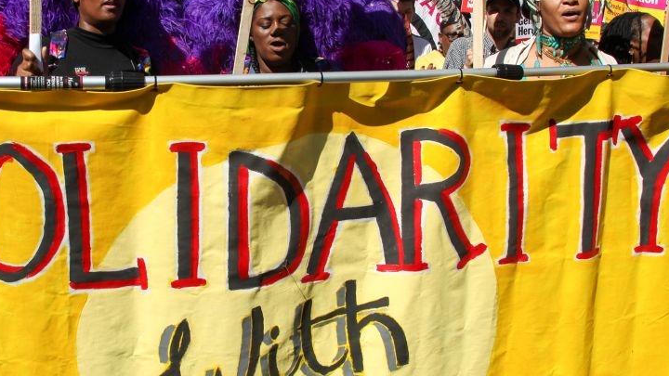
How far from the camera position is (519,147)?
3.03m

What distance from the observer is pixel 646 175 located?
10.5ft

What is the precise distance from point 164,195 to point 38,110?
0.46 meters

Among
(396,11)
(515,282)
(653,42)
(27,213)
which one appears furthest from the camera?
(653,42)

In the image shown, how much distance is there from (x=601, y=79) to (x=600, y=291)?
73 cm

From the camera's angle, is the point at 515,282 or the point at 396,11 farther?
the point at 396,11

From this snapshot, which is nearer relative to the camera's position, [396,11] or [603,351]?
[603,351]

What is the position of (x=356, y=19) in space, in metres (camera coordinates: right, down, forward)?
(0.10, -0.83, 4.36)

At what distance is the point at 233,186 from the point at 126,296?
1.55 ft

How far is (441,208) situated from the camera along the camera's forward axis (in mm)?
2935

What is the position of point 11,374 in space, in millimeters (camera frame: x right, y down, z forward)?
(-983, 571, 2645)

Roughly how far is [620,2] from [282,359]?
22.2ft

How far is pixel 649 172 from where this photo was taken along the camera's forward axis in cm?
321

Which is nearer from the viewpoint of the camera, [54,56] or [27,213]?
[27,213]

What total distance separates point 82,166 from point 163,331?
57 cm

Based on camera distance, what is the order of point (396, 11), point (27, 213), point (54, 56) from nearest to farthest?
1. point (27, 213)
2. point (54, 56)
3. point (396, 11)

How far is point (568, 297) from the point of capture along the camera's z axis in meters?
3.12

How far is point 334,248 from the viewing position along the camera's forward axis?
2.86m

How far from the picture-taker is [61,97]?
260cm

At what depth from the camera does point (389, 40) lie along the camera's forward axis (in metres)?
4.53

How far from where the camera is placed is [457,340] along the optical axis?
3.01 meters

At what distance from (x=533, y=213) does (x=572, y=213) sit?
142 millimetres

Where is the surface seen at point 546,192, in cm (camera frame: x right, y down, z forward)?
(70, 1, 307)
